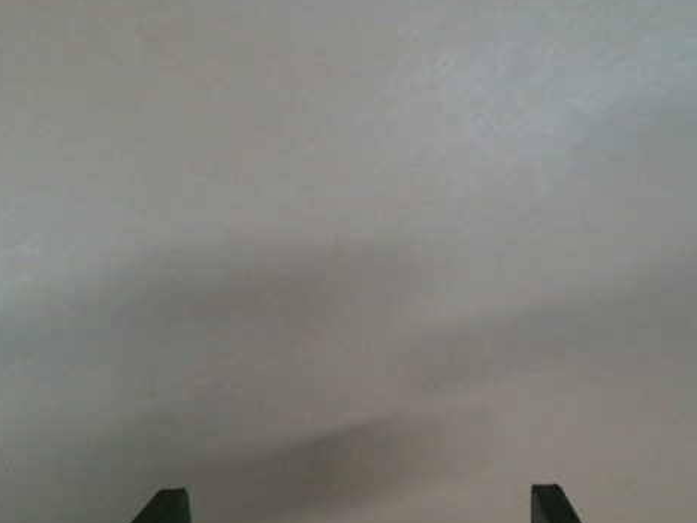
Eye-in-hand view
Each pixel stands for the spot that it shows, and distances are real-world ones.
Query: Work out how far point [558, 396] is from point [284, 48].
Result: 19.3 centimeters
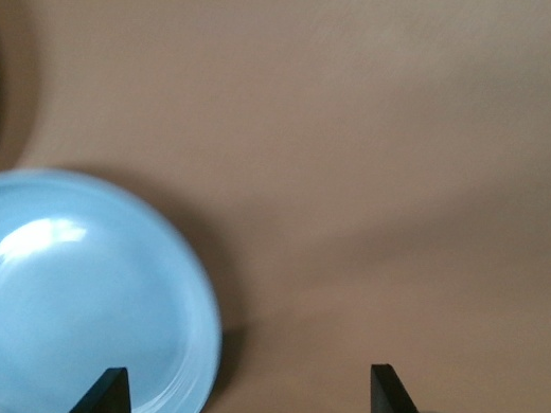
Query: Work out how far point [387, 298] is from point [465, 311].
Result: 5.3 centimeters
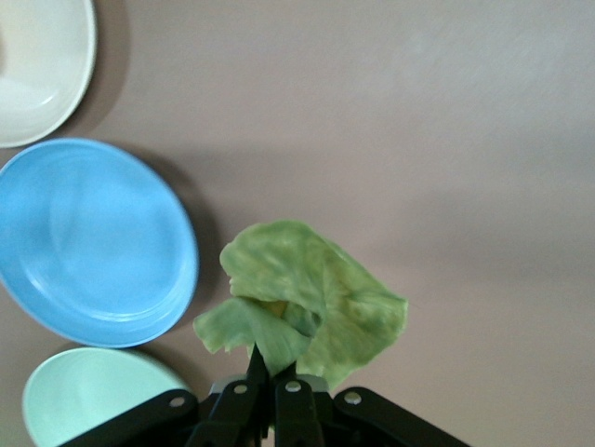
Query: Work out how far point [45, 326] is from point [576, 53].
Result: 53.4 centimeters
